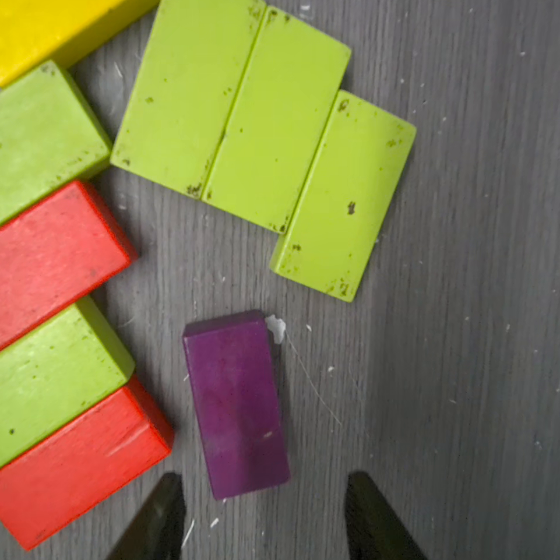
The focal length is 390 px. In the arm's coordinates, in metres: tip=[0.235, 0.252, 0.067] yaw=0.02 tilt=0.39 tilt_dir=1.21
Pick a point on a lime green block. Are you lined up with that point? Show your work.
Lime green block: pixel (30, 141)
Where the gripper would land: (257, 411)
Offset right in the image ≈ -0.068 m
Offset up in the image ≈ 0.081 m
Image right, in the arm's axes = (cos(yaw), sin(yaw)) = (cos(0.02), sin(0.02)) = (1.000, 0.020)
Image up, in the arm's axes = (-sin(yaw), cos(yaw)) = (-0.020, 1.000)
Move = offset right × image right + offset up × image up = -0.068 × (1.000, 0.020) + 0.081 × (-0.020, 1.000) = (-0.070, 0.080) m
Target = tip + move = (0.235, 0.252) + (-0.070, 0.080) = (0.165, 0.332) m
Length of the move = √((-0.070)² + 0.080²) = 0.106 m
Lined up (within 0.02 m)? 0.106 ≥ 0.02, so no
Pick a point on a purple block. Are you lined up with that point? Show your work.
Purple block: pixel (228, 350)
Where the gripper would land: (257, 411)
Offset right in the image ≈ -0.011 m
Offset up in the image ≈ 0.020 m
Image right, in the arm's axes = (cos(yaw), sin(yaw)) = (cos(0.02), sin(0.02)) = (1.000, 0.020)
Image up, in the arm's axes = (-sin(yaw), cos(yaw)) = (-0.020, 1.000)
Move = offset right × image right + offset up × image up = -0.011 × (1.000, 0.020) + 0.020 × (-0.020, 1.000) = (-0.011, 0.020) m
Target = tip + move = (0.235, 0.252) + (-0.011, 0.020) = (0.224, 0.272) m
Length of the move = √((-0.011)² + 0.020²) = 0.023 m
Lined up (within 0.02 m)? 0.023 ≥ 0.02, so no
